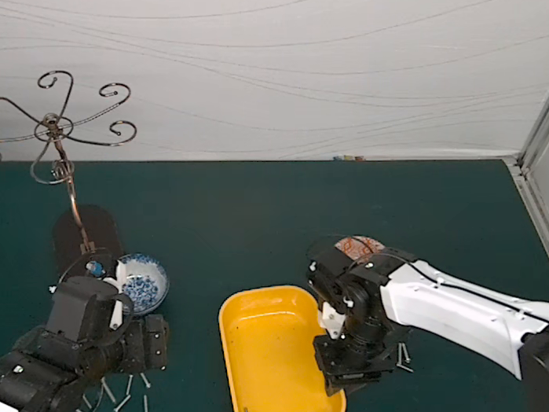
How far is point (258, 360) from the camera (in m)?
0.946
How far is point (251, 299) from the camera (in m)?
0.946
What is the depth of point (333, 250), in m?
0.774
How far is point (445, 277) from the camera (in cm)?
61.9
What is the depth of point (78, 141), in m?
0.821
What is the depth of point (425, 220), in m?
1.136
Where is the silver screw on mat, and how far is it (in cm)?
(128, 392), 90.6 cm
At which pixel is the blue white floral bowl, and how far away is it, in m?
(145, 281), 1.027 m
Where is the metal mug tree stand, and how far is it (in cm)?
(56, 130), 84.0 cm
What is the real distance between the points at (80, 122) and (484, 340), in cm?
60.5
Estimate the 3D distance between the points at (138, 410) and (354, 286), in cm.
42.3
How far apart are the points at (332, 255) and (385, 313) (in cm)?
12.9
